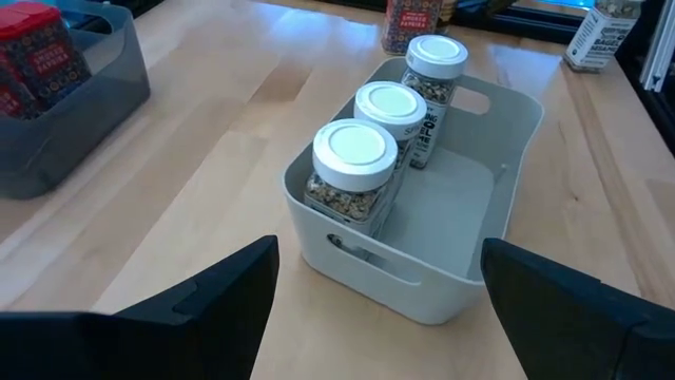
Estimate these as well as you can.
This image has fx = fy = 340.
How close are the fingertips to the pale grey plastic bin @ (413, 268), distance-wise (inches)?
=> 3.2 inches
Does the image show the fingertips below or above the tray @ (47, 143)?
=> below
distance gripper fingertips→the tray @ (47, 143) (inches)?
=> 11.5 inches
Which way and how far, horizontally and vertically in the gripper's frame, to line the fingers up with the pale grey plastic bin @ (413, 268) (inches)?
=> right 1.1 inches, then down 1.8 inches
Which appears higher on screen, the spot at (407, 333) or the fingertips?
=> the fingertips
